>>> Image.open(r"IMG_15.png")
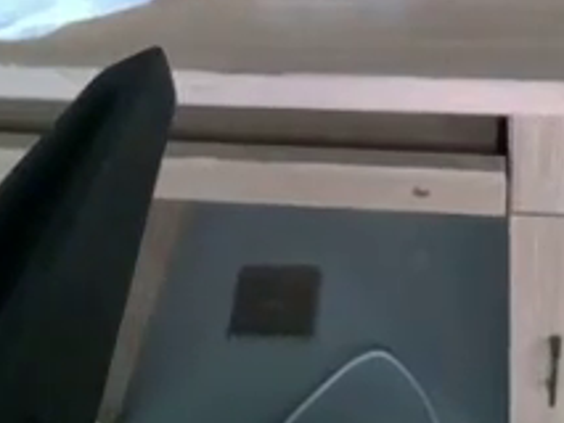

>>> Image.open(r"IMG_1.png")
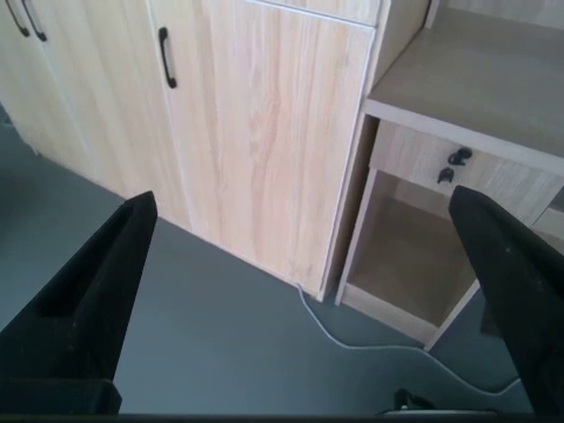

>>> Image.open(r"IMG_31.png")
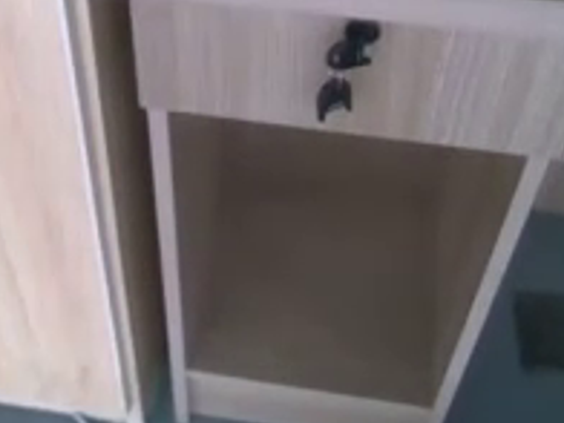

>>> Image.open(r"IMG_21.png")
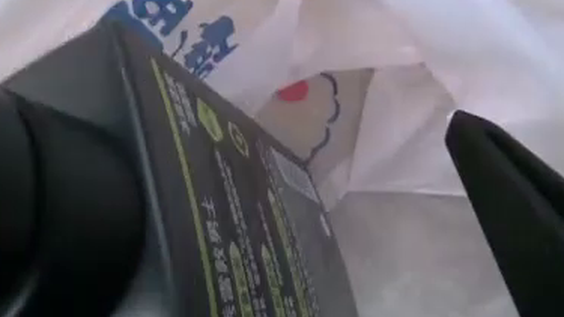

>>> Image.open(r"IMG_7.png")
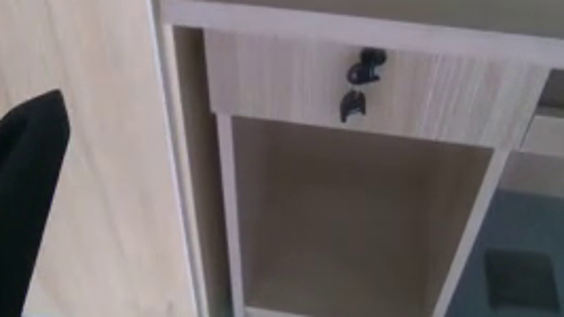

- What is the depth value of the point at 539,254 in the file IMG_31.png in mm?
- About 1234 mm.
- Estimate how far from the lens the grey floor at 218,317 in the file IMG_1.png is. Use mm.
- About 1084 mm.
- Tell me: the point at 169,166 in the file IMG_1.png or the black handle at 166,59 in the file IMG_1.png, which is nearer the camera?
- The black handle at 166,59 in the file IMG_1.png.
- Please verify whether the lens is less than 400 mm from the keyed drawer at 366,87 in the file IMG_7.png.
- Nope.
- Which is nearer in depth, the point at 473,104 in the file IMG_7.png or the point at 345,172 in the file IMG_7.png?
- The point at 473,104 in the file IMG_7.png.
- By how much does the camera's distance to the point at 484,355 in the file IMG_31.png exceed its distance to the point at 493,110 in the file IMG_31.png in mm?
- About 533 mm.
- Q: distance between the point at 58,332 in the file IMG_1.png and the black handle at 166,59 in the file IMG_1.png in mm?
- About 782 mm.
